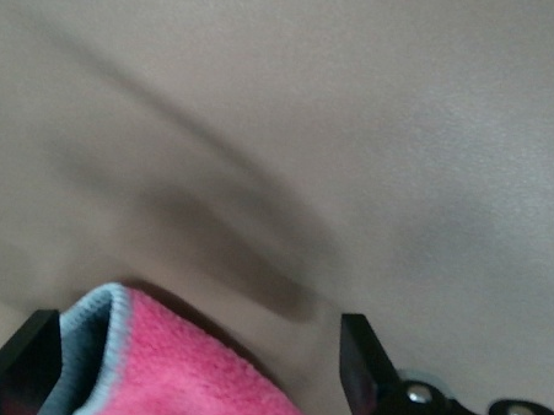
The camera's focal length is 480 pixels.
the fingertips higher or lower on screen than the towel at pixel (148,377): higher
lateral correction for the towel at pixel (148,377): left by 1.6 cm
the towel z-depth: 14.1 cm
